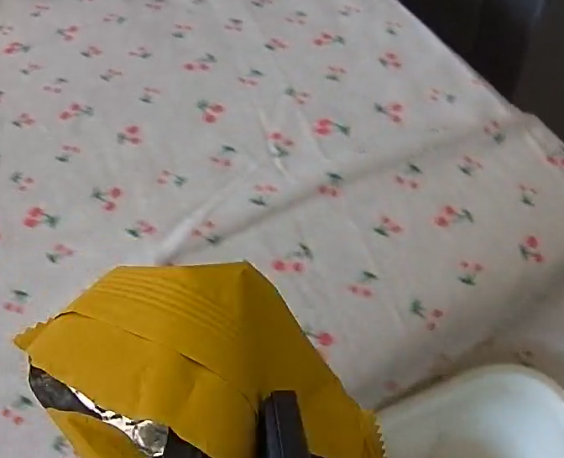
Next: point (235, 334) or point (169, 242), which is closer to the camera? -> Point (235, 334)
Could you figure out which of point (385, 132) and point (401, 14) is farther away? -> Point (401, 14)
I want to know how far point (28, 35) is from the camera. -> Around 0.360 meters
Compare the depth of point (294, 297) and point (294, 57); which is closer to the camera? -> Point (294, 297)
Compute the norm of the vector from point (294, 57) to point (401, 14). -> Around 0.081 meters
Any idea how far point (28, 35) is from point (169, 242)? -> Around 0.208 meters
